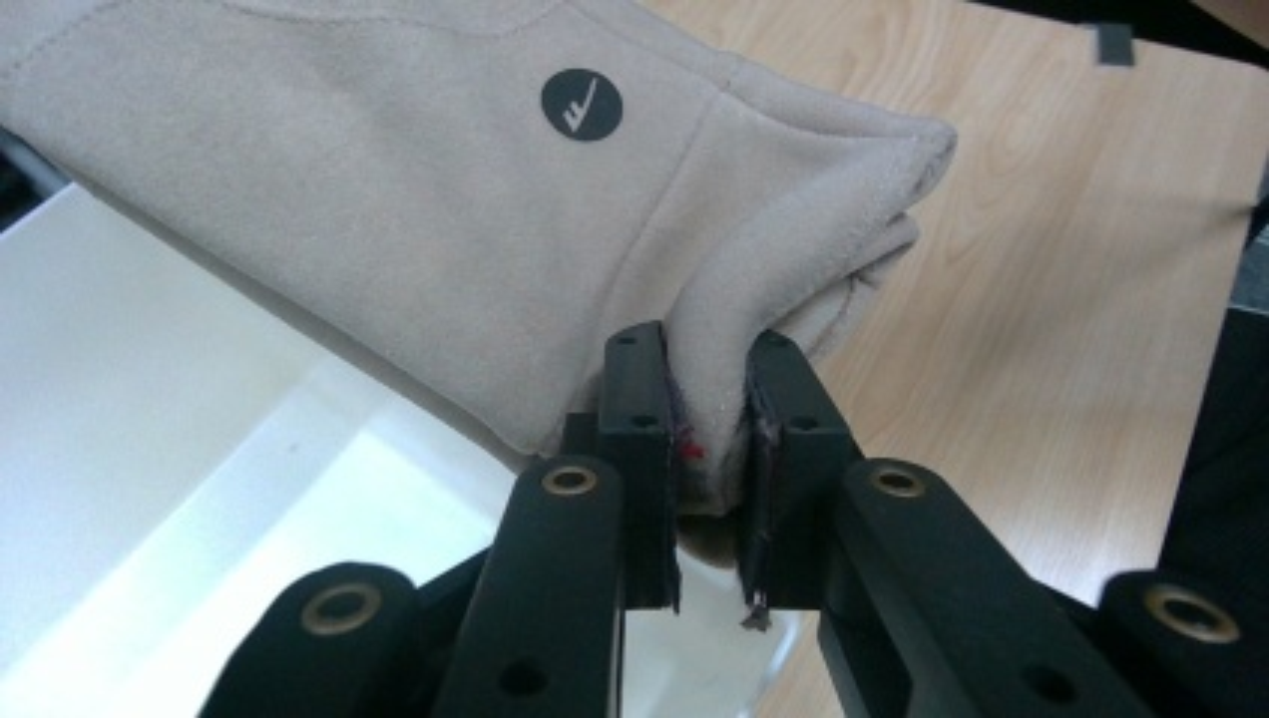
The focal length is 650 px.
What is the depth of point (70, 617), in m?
0.296
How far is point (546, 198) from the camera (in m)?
0.133
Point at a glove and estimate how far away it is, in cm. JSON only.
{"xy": [504, 178], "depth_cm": 13.4}
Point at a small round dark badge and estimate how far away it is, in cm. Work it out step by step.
Location: (579, 94)
Opposite edges: (543, 104), (621, 104)
Apparent size = 621 - 543 = 78 px
Physical size ~ 1.8 cm
Distance from the camera = focal length * physical size / apparent size = 650 * 1.8 / 78 = 15.0 cm
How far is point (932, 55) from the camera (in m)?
0.448
